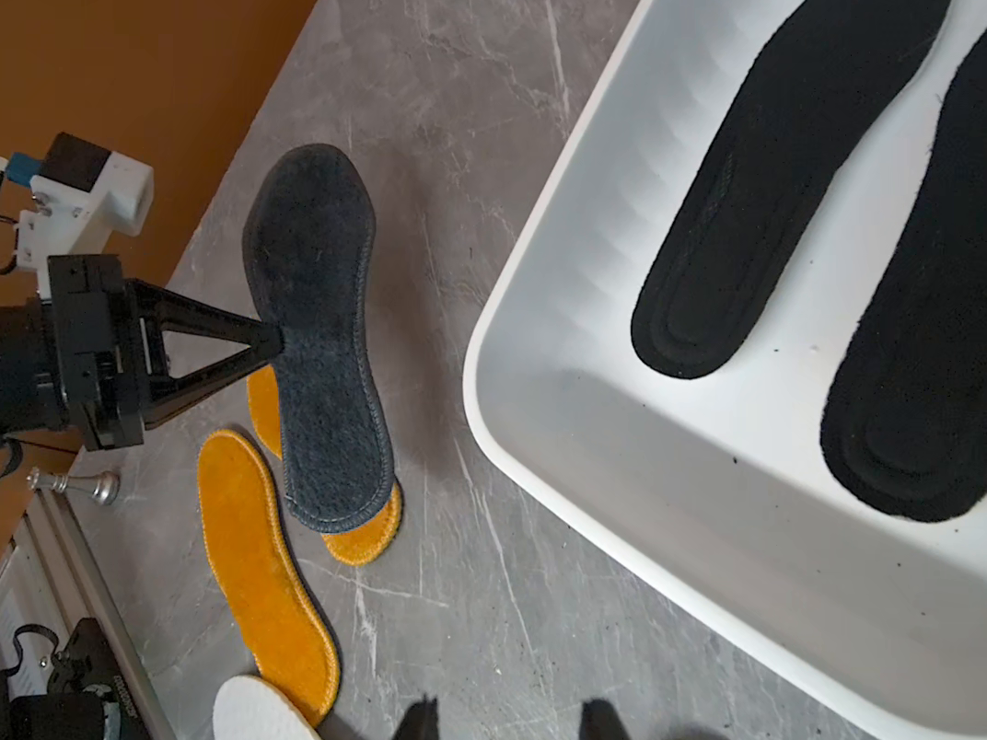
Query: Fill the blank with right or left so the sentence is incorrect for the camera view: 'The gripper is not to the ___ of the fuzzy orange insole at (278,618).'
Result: Right.
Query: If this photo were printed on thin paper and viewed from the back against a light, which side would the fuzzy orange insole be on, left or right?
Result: Right.
